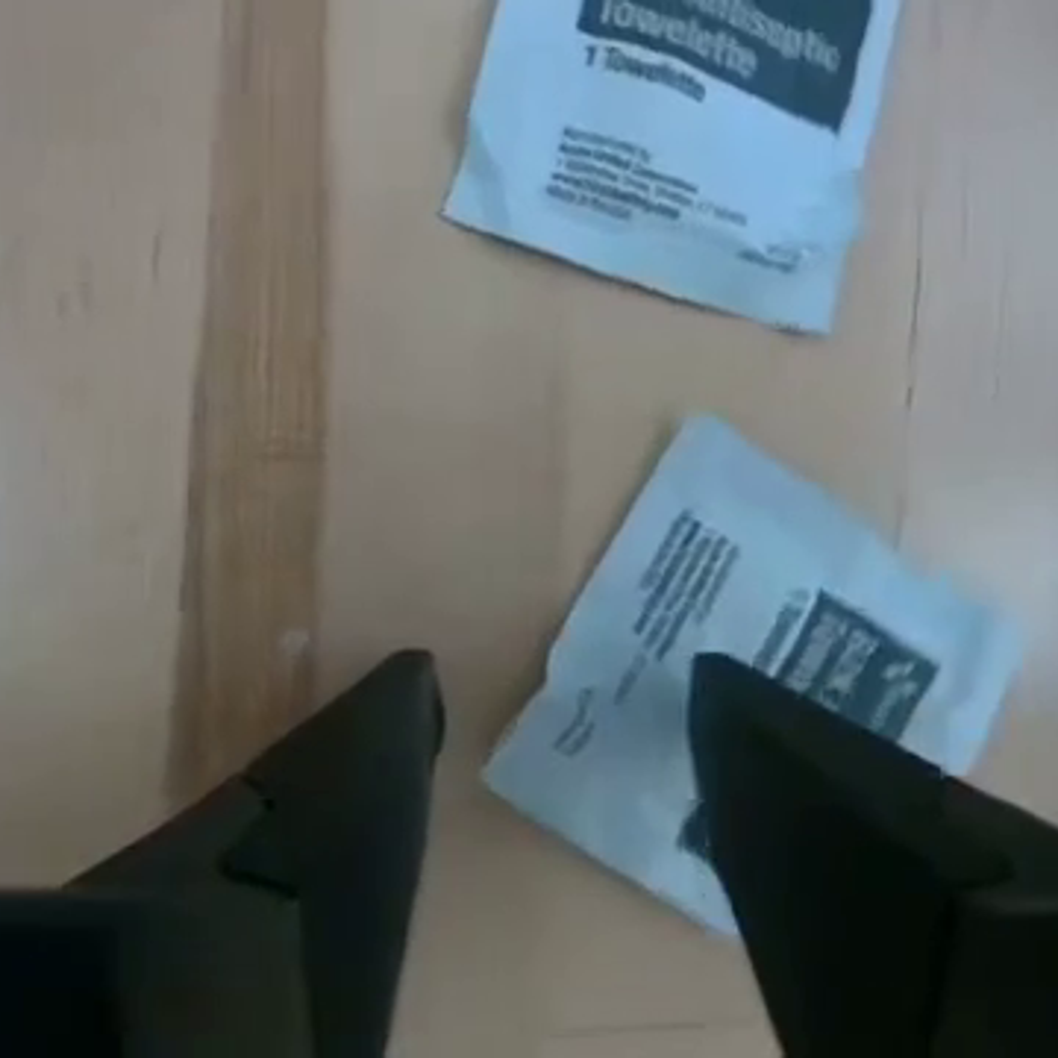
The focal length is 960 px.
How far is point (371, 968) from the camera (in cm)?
7.8
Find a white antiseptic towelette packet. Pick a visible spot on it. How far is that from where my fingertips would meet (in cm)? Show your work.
Where the fingertips would meet: at (564, 705), depth ~ 11.0 cm
White antiseptic towelette packet: at (668, 130), depth ~ 10.5 cm
Ahead = object depth - fingertip depth = 10.5 - 11.0 = -0.5 cm
Right of the fingertips ~ 1.1 cm
Down from the fingertips ~ -6.4 cm
Straight-line distance = sqrt(ahead**2 + right**2 + down**2) = sqrt((-0.5)**2 + 1.1**2 + (-6.4)**2) = 6.5 cm
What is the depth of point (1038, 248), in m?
0.116
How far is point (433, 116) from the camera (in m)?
0.100
